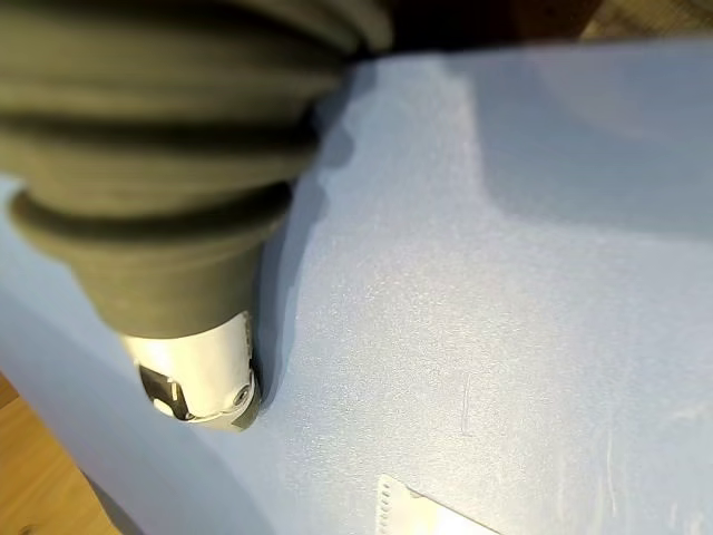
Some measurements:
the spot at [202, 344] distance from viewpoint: 90 millimetres.
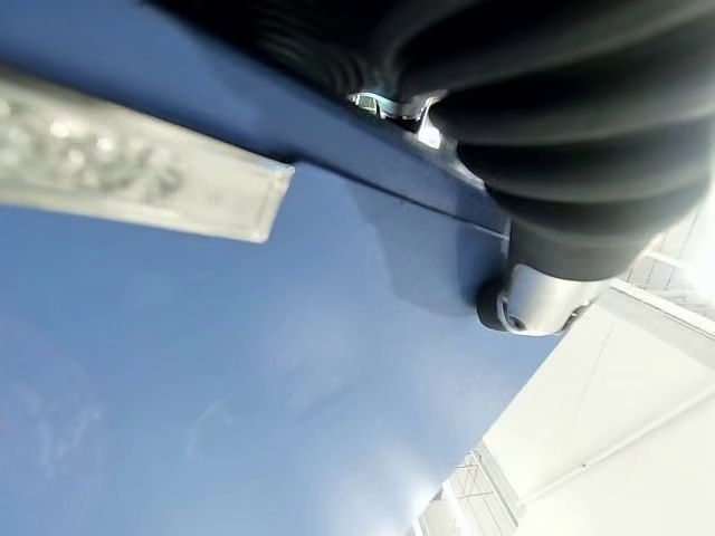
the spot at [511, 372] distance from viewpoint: 153 millimetres.
